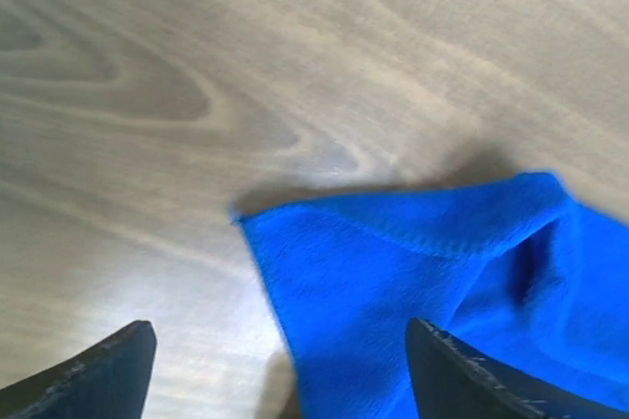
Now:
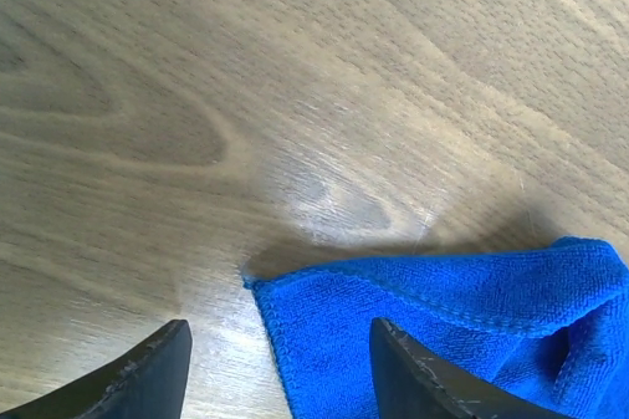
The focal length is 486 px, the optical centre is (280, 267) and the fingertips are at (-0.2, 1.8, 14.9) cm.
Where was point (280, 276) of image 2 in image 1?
[261, 213]
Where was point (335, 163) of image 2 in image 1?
[303, 114]
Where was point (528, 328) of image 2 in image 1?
[481, 250]
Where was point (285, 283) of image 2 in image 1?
[267, 219]
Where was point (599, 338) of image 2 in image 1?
[552, 262]
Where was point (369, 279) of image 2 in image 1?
[341, 216]
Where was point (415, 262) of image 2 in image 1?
[382, 200]
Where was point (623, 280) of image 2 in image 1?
[560, 204]
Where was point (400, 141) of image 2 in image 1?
[360, 92]
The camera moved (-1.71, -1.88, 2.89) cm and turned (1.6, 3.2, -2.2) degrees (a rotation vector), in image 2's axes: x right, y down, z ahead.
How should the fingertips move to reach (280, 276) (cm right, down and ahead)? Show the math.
Match in image 1: (261, 213)
Lens distortion: small
With the camera's turn undone = (261, 213) rotated by (-1.6, -3.2, 2.2) degrees = (236, 225)
Parallax in y = 225 - 276 = -51 px
Pixels from centre = 225 - 267 = -42 px
Depth = (focal length · move down - pixels from centre · move ahead) / parallax = (486 · (-1.88) - (-42) · 2.89) / (-51) = (-913.68 - (-121.38)) / (-51) = -792.3 / (-51) = 15.5 cm
Right of the camera = (x - centre x) · depth / focal length = (280 - 280) · 15.5 / 486 = 0.0 cm
Down from the camera = (y - centre y) · depth / focal length = (276 - 267) · 15.5 / 486 = 0.3 cm
Offset = (right, down, depth) - fingertips = (0.0, 0.3, 15.5) - (-0.2, 1.8, 14.9) = (0.2, -1.5, 0.6) cm
Between the fingers? maybe
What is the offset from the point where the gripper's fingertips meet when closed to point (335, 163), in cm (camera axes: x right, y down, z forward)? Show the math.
Match in image 1: (303, 114)
Lens distortion: small
With the camera's turn undone = (303, 114) rotated by (-1.6, -3.2, 2.2) degrees = (281, 129)
Parallax in x = 281 - 335 = -54 px
Pixels from centre = 281 - 280 = 1 px
Depth = (focal length · move right - pixels from centre · move ahead) / parallax = (486 · (-1.71) - 1 · 2.89) / (-54) = (-831.06 - 2.89) / (-54) = -833.95 / (-54) = 15.4 cm
Right of the camera = (x - centre x) · depth / focal length = (335 - 280) · 15.4 / 486 = 1.7 cm
Down from the camera = (y - centre y) · depth / focal length = (163 - 267) · 15.4 / 486 = -3.3 cm
Offset = (right, down, depth) - fingertips = (1.7, -3.3, 15.4) - (-0.2, 1.8, 14.9) = (1.9, -5.1, 0.5) cm
Between the fingers? no
